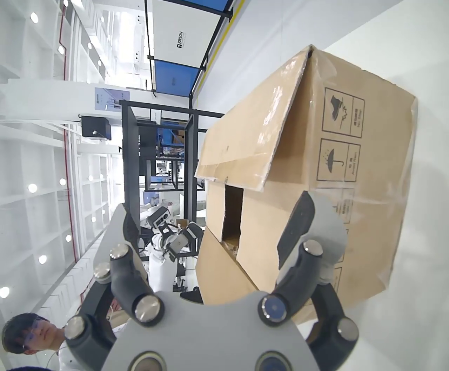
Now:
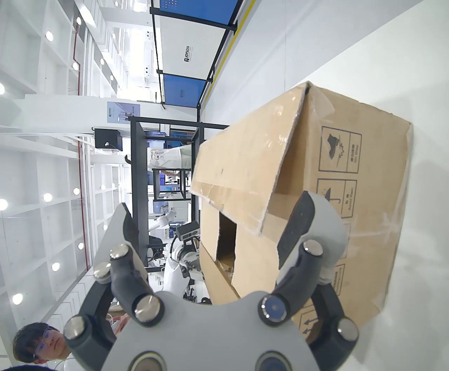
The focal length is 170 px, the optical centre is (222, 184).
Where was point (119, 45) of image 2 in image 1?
[108, 29]
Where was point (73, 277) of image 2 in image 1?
[61, 270]
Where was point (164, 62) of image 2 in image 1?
[155, 48]
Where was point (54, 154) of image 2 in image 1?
[38, 143]
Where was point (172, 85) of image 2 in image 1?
[163, 72]
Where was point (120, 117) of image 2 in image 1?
[108, 105]
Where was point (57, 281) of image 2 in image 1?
[44, 274]
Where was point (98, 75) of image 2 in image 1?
[85, 59]
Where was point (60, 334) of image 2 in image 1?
[50, 324]
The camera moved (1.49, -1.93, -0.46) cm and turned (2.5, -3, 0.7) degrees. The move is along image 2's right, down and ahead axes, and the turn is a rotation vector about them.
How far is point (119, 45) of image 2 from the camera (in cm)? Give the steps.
In image 1: (108, 29)
Lens distortion: too large to triangulate
Depth ≈ 448.3 cm
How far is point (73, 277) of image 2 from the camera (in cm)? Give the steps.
In image 1: (61, 270)
Lens distortion: too large to triangulate
Depth ≈ 410.7 cm
